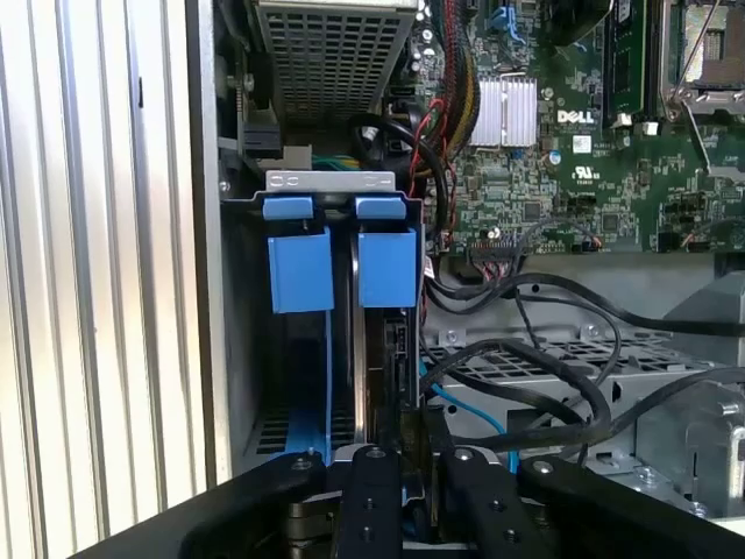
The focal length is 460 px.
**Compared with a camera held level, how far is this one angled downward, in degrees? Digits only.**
82

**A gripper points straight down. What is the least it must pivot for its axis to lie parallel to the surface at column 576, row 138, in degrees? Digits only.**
89

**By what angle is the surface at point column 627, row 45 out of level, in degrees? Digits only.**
74

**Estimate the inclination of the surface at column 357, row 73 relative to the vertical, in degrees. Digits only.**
2

